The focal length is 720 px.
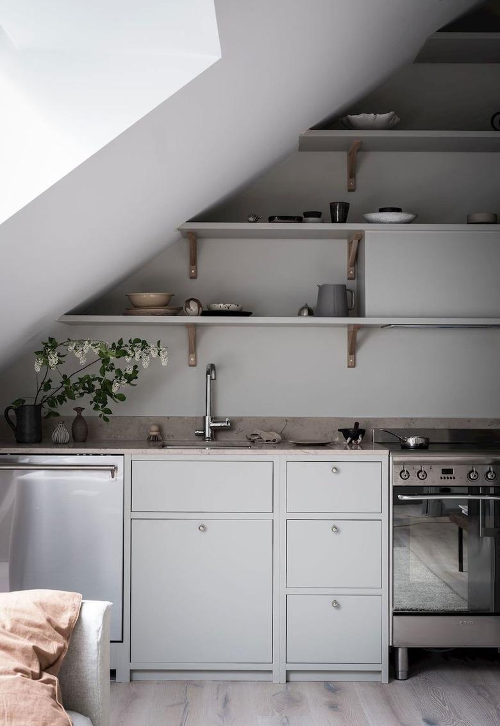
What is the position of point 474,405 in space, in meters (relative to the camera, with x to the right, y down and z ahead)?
(1.12, 0.21, 3.59)

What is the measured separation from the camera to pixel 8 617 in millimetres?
1621

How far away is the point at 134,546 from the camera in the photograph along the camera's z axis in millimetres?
2986

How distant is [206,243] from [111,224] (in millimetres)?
1094

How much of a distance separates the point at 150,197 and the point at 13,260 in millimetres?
586

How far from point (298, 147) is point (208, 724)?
256cm

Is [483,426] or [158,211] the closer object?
[158,211]

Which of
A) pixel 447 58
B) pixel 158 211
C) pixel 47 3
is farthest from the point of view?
pixel 447 58

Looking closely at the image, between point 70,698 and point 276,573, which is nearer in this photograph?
point 70,698

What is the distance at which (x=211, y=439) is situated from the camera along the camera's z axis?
3.49 m

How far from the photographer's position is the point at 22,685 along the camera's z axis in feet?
4.78

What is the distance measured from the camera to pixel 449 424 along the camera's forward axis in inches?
141

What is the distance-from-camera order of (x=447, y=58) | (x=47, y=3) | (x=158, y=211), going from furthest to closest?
(x=447, y=58) > (x=158, y=211) > (x=47, y=3)

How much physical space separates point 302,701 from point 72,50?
240 centimetres

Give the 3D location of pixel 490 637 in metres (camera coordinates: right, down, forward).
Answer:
(0.99, 1.13, 2.98)

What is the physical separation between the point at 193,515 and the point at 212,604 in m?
0.37

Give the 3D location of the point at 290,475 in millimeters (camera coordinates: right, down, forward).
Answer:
(166, 467, 3004)

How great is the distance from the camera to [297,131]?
3240mm

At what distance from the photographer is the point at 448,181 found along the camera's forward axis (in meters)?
3.64

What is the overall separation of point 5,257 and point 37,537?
4.32 ft

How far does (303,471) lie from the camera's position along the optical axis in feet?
9.85

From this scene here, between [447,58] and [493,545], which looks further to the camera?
[447,58]

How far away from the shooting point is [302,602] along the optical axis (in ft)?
9.78
